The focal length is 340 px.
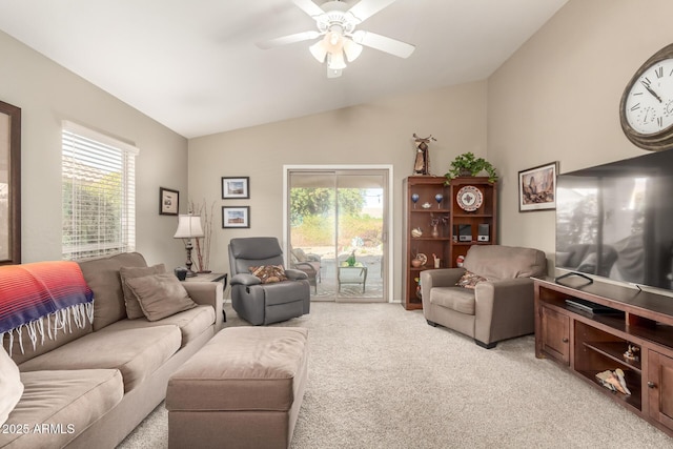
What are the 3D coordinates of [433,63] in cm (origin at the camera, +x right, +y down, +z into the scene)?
(115, -190, 397)

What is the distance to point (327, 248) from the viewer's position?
16.2 ft

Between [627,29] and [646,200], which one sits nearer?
[646,200]

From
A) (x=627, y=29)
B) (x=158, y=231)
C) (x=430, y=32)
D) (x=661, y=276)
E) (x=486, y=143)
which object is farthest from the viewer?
(x=486, y=143)

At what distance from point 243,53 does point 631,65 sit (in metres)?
3.03

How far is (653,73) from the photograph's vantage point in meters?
2.26

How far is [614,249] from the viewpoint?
227 cm

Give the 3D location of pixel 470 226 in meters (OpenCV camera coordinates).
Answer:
(1.81, 0.03, 4.54)

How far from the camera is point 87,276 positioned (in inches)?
91.7

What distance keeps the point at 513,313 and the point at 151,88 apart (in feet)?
13.2

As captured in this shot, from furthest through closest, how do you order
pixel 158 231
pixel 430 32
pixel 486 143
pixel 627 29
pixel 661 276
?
1. pixel 486 143
2. pixel 158 231
3. pixel 430 32
4. pixel 627 29
5. pixel 661 276

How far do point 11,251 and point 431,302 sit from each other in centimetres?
357

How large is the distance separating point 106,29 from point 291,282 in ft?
8.93

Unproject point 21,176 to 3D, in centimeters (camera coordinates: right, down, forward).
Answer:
(-214, -33, 229)

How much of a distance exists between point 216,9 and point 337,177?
112 inches

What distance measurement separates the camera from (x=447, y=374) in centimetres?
254

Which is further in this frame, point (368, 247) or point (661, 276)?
point (368, 247)

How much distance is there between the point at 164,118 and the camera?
4008mm

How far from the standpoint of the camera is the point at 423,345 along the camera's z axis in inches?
125

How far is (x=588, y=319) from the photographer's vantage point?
7.49 ft

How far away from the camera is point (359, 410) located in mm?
2043

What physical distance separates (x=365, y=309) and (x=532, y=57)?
11.7 ft
